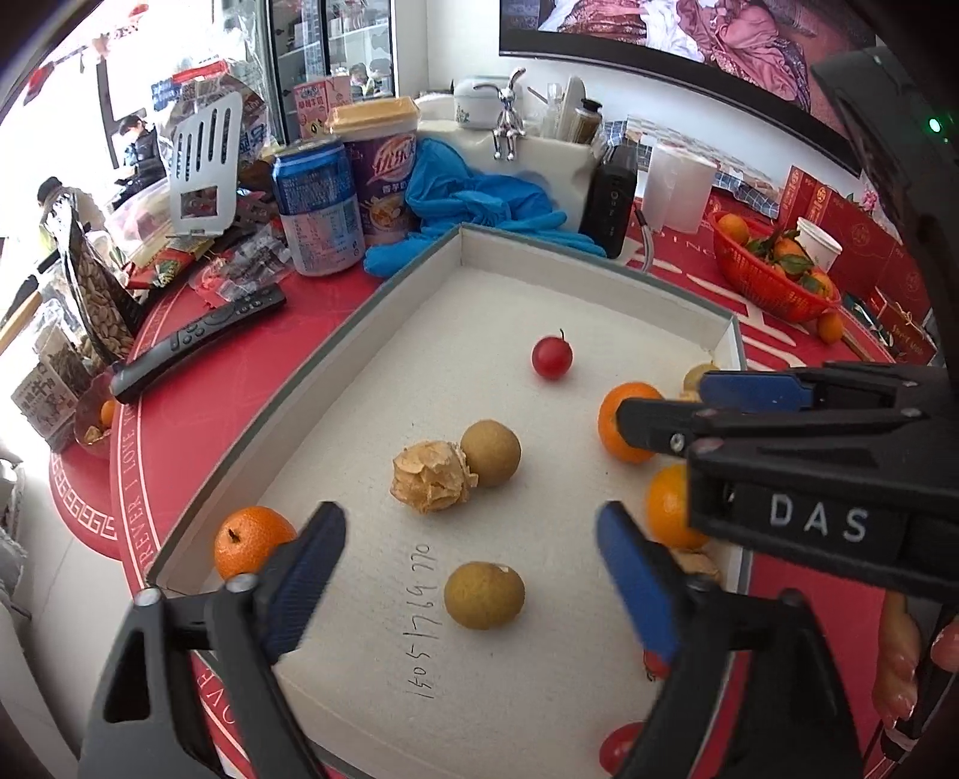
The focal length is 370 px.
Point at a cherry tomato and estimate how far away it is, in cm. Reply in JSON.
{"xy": [554, 353], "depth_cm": 17.9}
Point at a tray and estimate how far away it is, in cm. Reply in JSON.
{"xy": [527, 699], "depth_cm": 10.0}
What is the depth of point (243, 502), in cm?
13.7
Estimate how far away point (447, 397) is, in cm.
18.4
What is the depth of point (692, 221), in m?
0.335
